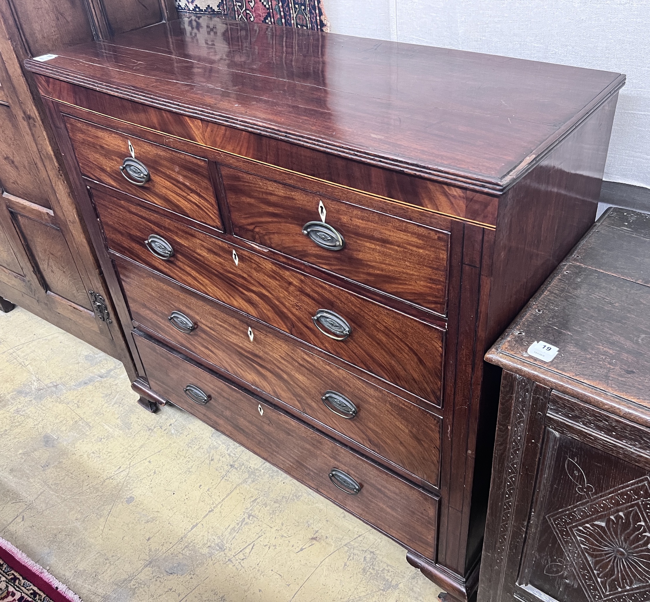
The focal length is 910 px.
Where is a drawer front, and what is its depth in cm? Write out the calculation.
Location: (280, 297)
Endpoints: (95, 206), (441, 369)
Span in the image = sqrt((441 - 95)**2 + (369 - 206)**2) = 382 px
Real span ~ 86.4 cm
Distance from the camera = focal length * real span / span in the image = 910 * 86.4 / 382 = 205.8 cm
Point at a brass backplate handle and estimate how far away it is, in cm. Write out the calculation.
Location: (324, 235)
Endpoints: (303, 225), (344, 246)
Span in the image = sqrt((344 - 303)**2 + (246 - 225)**2) = 46 px
Real span ~ 9.2 cm
Distance from the camera = focal length * real span / span in the image = 910 * 9.2 / 46 = 182.0 cm
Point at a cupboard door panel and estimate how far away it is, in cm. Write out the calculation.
Location: (53, 260)
Endpoints: (17, 213), (90, 310)
Span in the image = sqrt((90 - 17)**2 + (310 - 213)**2) = 121 px
Real span ~ 38.4 cm
Distance from the camera = focal length * real span / span in the image = 910 * 38.4 / 121 = 288.8 cm
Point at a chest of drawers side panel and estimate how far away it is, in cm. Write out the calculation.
Location: (546, 216)
Endpoints: (485, 350), (616, 93)
Span in the image = sqrt((616 - 485)**2 + (350 - 93)**2) = 288 px
Real span ~ 56.6 cm
Distance from the camera = focal length * real span / span in the image = 910 * 56.6 / 288 = 178.8 cm
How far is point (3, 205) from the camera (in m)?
2.87
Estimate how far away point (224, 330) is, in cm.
231.8
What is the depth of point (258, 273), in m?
2.08
